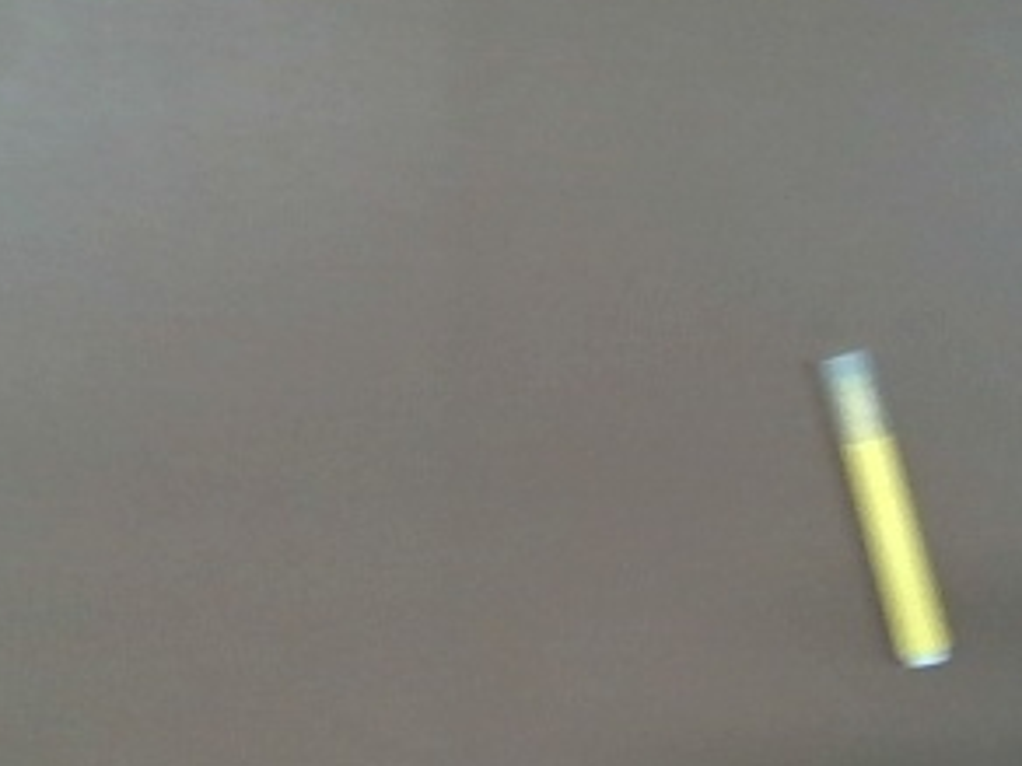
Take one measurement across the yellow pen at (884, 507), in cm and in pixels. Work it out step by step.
Real span ≈ 13.3 cm
Edge pixels: (843, 353), (928, 667)
Span in pixels = √((928 − 843)² + (667 − 353)²) = 325 px
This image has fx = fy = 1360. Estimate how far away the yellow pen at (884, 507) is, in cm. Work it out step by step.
Depth = focal length × real span ÷ span in pixels = 1360 × 13.3 ÷ 325 = 55.7 cm
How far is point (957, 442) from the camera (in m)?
0.543
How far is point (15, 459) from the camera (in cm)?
58.2
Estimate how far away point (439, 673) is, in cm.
58.1
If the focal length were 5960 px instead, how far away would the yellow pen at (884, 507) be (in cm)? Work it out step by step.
Depth = focal length × real span ÷ span in pixels = 5960 × 13.3 ÷ 325 = 243.9 cm
